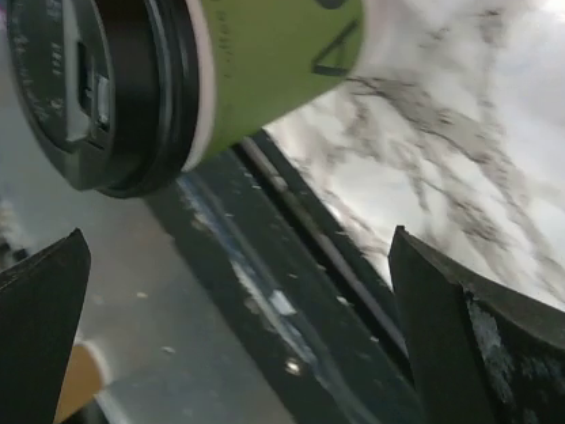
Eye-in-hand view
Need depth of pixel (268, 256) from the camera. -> The estimated depth of pixel (268, 256) from the camera is 33.5 cm.
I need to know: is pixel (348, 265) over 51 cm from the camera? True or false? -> false
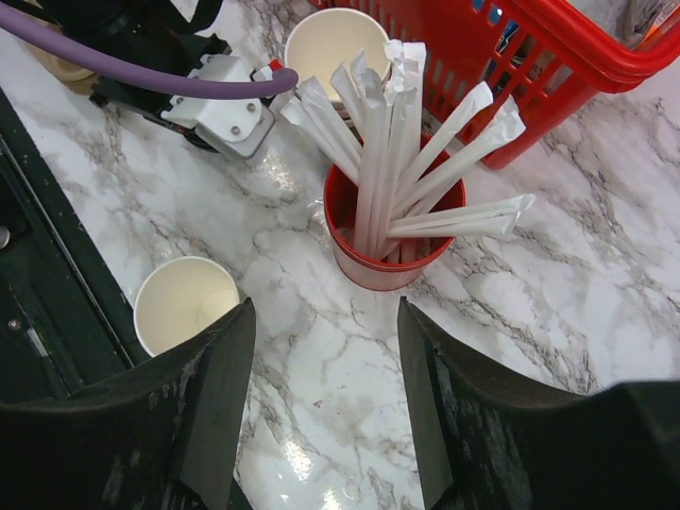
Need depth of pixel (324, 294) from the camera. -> The estimated depth of pixel (324, 294) from the camera is 44.4 cm.
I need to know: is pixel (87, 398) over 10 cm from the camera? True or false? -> false
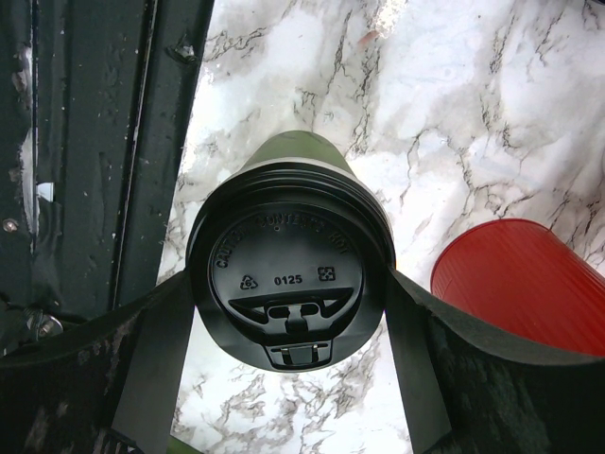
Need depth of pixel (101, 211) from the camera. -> The estimated depth of pixel (101, 211) from the camera is 28.0 cm.
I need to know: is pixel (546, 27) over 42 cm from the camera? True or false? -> false
